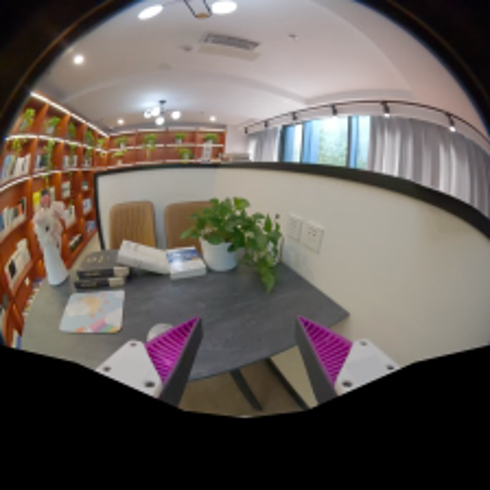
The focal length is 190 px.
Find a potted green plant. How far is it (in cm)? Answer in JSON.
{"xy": [224, 228], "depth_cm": 62.2}
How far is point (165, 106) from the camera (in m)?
2.474
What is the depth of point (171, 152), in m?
4.037
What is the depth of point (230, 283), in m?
0.677
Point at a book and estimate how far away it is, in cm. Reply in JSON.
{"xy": [182, 263], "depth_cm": 72.1}
